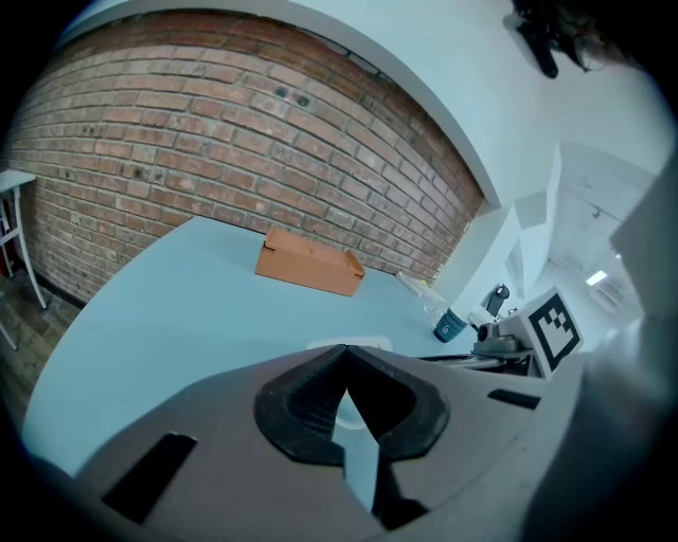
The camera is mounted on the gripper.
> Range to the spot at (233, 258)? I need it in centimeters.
31
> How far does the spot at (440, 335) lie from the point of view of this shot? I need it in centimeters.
40
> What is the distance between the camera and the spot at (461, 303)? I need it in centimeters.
84
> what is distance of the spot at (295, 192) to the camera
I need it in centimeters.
46
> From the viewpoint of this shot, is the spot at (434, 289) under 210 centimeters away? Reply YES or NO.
YES
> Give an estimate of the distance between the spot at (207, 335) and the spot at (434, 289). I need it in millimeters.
1085
